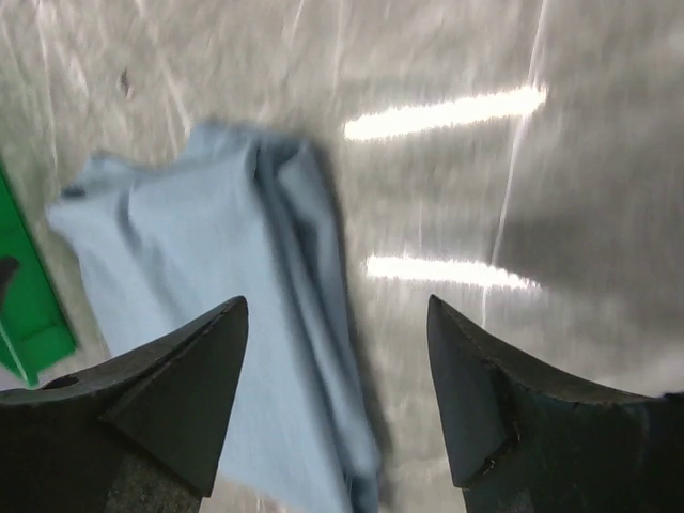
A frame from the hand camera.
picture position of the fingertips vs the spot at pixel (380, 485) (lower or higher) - Higher.
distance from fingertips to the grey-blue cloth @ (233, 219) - 8 cm.
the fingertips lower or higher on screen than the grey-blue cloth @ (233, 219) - Lower.
